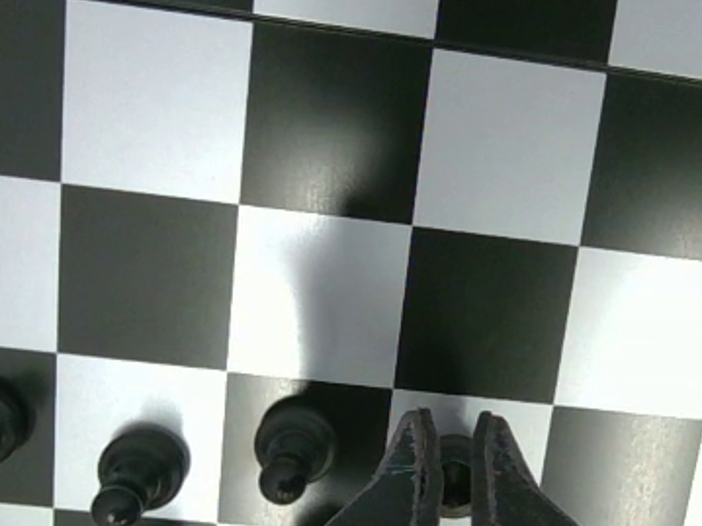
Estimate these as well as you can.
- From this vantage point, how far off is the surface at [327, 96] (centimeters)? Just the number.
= 15.5
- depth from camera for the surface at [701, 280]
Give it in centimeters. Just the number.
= 15.6
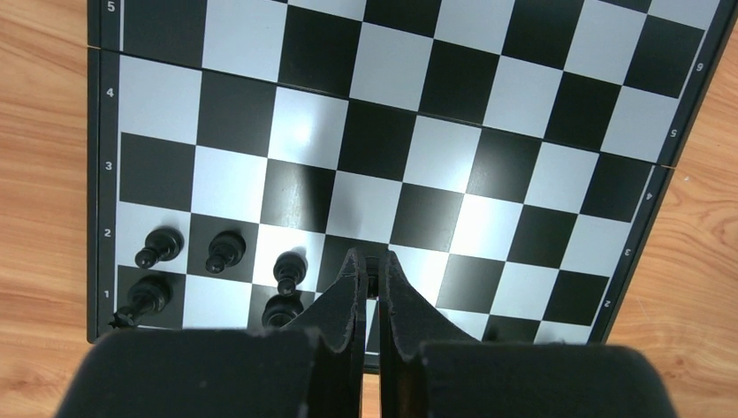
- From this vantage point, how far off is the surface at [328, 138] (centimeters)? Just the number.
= 17.4
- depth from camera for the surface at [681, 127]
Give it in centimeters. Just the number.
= 18.7
